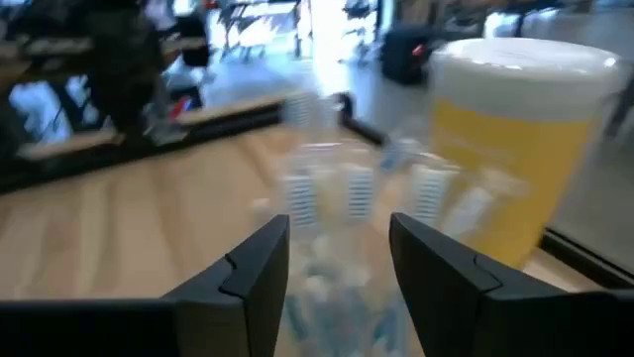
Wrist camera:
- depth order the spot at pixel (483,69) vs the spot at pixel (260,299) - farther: The spot at pixel (483,69).
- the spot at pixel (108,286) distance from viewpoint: 0.327 metres.
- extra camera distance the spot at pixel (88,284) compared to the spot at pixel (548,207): 0.106 metres.
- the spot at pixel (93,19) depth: 0.342 metres.
